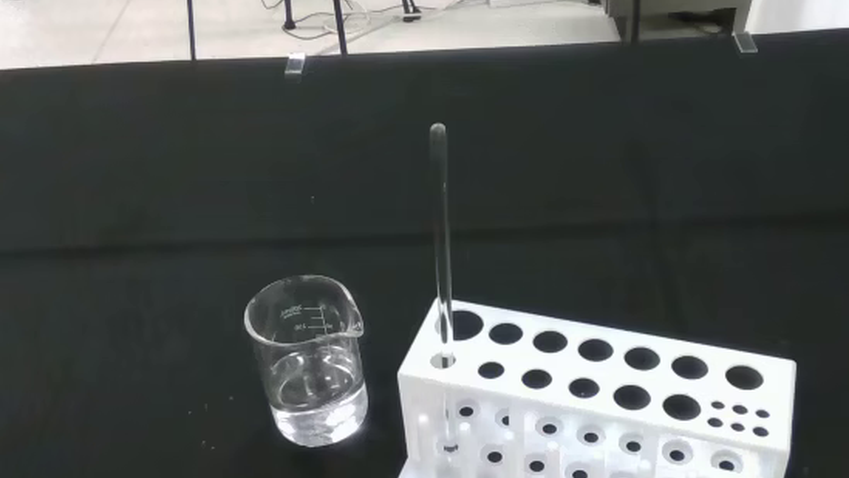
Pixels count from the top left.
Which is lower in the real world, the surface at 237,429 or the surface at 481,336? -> the surface at 237,429
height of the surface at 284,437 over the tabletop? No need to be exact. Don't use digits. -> zero millimetres
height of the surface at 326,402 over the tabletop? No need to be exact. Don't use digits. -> thirty-eight millimetres
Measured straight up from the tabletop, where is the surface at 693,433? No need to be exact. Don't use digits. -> eighty-six millimetres
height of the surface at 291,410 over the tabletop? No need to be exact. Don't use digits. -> thirty-seven millimetres
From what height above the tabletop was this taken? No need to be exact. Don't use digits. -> five hundred one millimetres
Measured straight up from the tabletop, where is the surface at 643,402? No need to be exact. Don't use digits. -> seventy-two millimetres
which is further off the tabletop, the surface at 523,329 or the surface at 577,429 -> the surface at 523,329
